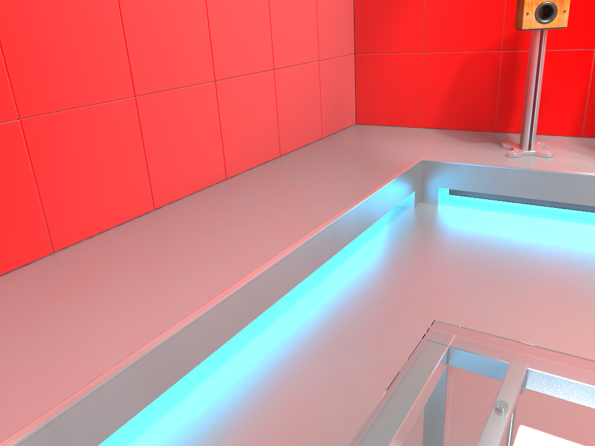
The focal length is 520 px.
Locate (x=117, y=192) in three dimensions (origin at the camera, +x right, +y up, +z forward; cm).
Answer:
(-74, 13, 212)

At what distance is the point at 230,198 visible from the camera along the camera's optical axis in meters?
2.40

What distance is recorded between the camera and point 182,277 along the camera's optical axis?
168 cm

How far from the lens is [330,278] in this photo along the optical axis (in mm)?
2139

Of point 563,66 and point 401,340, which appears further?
point 563,66

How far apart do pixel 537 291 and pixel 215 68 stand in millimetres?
1739

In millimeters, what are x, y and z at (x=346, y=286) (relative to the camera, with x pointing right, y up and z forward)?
(197, -255, 2067)

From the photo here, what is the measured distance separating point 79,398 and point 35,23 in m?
1.28

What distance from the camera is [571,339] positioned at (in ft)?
5.43

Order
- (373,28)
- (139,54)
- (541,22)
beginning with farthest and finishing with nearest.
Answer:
1. (373,28)
2. (541,22)
3. (139,54)

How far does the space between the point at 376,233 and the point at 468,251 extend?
1.48ft

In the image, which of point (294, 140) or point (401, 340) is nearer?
point (401, 340)

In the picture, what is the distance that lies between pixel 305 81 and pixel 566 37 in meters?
1.51

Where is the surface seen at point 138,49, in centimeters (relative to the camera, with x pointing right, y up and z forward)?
(-65, 71, 211)

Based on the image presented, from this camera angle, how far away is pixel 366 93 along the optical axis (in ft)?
12.2

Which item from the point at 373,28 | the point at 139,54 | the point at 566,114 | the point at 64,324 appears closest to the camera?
the point at 64,324

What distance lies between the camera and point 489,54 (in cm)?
319

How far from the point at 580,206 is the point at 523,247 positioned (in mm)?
603

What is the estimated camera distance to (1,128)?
1697 mm

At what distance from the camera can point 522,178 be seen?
2573mm

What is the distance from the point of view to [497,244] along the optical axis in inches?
92.3

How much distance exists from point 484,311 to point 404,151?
4.54 feet
